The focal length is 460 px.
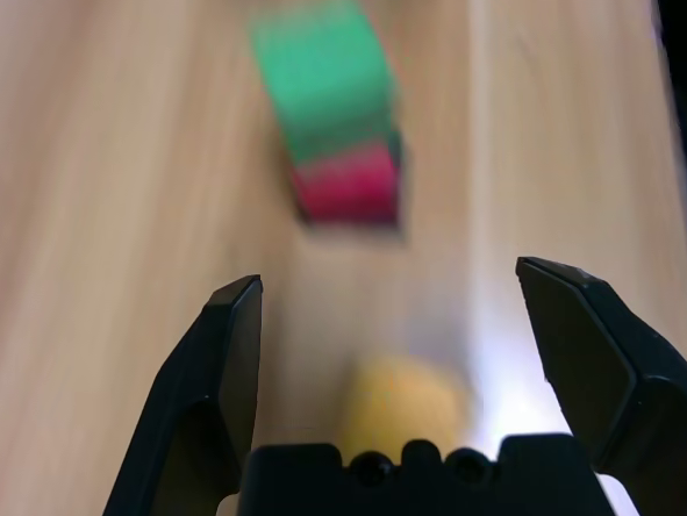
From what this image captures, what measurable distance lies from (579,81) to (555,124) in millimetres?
28

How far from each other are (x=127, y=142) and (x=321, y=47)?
13.9 cm

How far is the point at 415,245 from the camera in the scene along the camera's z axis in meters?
0.218

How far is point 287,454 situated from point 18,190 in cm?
25.7

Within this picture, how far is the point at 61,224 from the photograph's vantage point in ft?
0.775

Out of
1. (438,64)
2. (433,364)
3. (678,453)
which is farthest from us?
(438,64)

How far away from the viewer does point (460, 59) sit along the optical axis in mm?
245

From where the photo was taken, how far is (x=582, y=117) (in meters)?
0.229

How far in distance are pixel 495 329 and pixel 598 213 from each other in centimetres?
7.4

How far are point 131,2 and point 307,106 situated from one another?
193mm

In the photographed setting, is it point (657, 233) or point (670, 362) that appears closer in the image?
point (670, 362)

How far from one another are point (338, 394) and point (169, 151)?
6.12 inches

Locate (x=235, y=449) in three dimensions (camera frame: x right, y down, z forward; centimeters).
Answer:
(-2.0, 3.6, 8.4)

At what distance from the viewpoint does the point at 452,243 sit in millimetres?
216

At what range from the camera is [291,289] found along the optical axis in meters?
0.216

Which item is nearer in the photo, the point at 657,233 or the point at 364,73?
the point at 364,73

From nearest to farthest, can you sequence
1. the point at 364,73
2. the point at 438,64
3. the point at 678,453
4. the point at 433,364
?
the point at 678,453 → the point at 364,73 → the point at 433,364 → the point at 438,64

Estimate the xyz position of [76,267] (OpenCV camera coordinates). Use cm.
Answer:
(-13.6, 0.5, 22.8)

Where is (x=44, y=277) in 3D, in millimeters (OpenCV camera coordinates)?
(-152, 10, 228)

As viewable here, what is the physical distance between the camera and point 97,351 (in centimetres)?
21.4

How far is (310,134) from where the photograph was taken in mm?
171

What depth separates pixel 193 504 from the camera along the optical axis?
0.074 m

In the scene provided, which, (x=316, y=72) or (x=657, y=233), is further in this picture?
(x=657, y=233)
